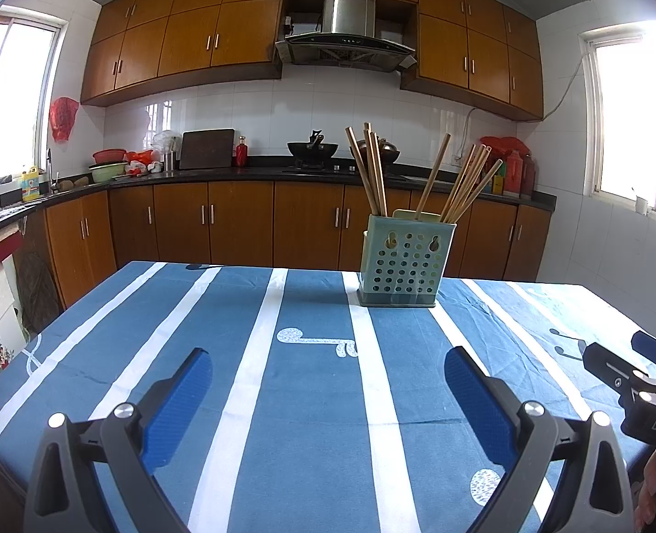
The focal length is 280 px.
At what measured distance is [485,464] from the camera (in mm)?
168

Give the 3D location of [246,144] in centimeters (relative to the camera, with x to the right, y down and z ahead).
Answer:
(-59.4, -88.8, 186.3)

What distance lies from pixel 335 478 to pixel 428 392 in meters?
0.136

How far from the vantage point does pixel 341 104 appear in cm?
179.3

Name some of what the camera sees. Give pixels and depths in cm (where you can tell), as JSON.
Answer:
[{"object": "pale green perforated utensil holder", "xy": [402, 263], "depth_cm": 40.8}, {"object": "blue striped tablecloth", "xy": [312, 387], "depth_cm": 26.3}, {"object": "dark counter", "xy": [239, 166]}]

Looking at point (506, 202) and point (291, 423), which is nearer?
point (291, 423)

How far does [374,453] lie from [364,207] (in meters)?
1.410

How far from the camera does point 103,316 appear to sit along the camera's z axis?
12.55 inches

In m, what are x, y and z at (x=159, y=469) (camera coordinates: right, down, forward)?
(-0.132, 0.156, 0.146)

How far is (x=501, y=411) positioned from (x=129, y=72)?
2353 millimetres

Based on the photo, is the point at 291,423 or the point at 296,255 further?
the point at 296,255

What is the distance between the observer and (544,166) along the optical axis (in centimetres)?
158.1

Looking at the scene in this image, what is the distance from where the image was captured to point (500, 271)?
168.3cm

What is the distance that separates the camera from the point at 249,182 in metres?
1.425

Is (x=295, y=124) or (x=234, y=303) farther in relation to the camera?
(x=295, y=124)

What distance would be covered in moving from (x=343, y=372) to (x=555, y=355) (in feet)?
1.063

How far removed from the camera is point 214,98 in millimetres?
1720

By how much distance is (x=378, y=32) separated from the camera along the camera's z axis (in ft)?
5.165
